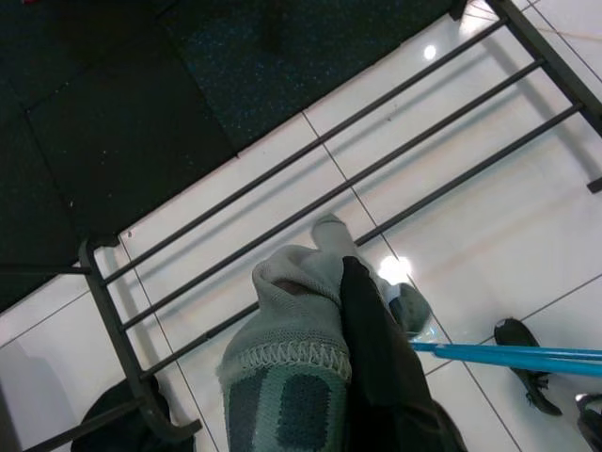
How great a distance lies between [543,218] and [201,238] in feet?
2.380

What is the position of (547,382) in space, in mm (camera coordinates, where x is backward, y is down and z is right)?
(-588, 247, 383)

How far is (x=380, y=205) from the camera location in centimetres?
80.8

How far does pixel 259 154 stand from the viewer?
2.870 ft

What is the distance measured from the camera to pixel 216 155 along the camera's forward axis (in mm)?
883

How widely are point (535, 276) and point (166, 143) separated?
85.9 centimetres

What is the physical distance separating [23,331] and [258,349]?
1.108m

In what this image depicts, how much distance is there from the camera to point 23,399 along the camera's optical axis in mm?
903

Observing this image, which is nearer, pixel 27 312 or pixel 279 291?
pixel 279 291

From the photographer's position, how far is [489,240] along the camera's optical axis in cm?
77.2

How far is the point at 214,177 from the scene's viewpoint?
0.886 metres

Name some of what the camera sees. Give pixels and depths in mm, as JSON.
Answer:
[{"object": "grey-green cloth", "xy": [293, 330], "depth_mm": 68}]

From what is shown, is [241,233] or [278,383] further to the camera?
[241,233]

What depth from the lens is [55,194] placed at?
0.942m

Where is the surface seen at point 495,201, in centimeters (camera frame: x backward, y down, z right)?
(-77.8, -4.8, 39.6)

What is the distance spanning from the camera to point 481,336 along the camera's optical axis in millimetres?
755

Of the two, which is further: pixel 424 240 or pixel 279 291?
pixel 424 240

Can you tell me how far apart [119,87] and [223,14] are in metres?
0.316
